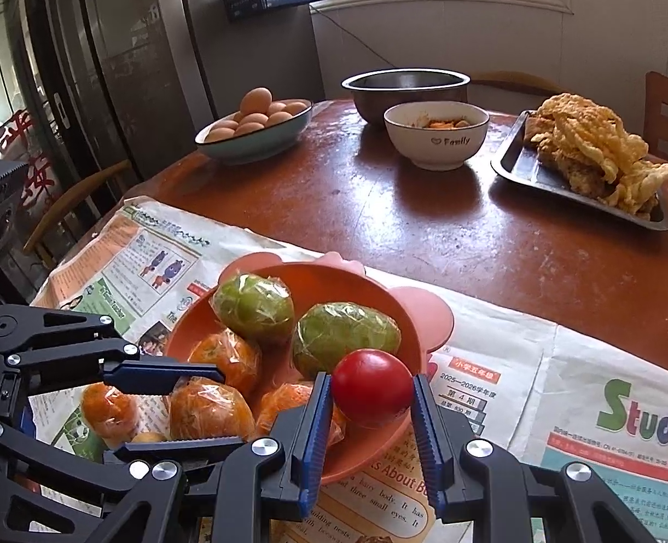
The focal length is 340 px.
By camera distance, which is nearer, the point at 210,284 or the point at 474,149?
the point at 210,284

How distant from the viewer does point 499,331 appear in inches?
7.13

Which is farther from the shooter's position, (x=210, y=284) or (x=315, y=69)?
(x=315, y=69)

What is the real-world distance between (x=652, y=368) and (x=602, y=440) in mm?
61

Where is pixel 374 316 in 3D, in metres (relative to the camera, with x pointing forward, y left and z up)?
(0.165, -0.020, -0.022)

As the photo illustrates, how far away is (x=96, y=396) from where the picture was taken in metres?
0.160

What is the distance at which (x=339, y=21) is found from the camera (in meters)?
0.997

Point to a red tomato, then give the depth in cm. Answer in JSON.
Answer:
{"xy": [371, 387], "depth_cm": 10.5}

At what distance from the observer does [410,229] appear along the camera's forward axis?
274 millimetres

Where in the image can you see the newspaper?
(648, 433)

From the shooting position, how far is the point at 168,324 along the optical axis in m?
0.242

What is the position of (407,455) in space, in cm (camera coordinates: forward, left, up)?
(14.2, -3.4, -8.9)

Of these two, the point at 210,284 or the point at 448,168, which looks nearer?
the point at 210,284

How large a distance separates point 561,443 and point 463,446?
0.103 m

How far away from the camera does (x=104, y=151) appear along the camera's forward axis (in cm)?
120.1

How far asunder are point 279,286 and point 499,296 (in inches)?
5.63

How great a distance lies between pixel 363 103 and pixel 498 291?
0.340m

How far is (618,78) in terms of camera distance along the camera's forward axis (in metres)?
0.647

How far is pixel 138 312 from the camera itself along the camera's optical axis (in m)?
0.265
